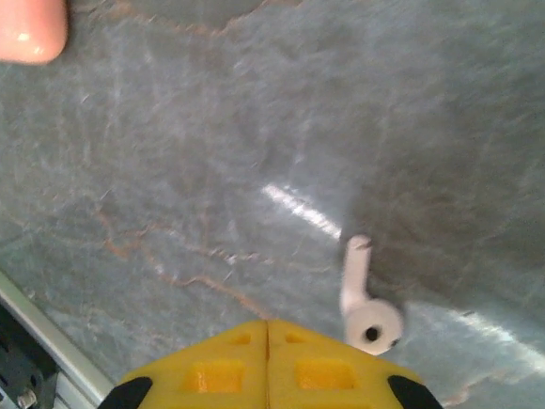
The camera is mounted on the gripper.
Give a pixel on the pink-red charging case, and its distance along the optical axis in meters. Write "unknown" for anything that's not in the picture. (x=10, y=14), 0.128 metres
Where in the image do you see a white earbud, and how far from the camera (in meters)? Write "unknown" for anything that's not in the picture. (x=366, y=306), 0.100 metres
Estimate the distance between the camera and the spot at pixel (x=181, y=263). 0.147 metres
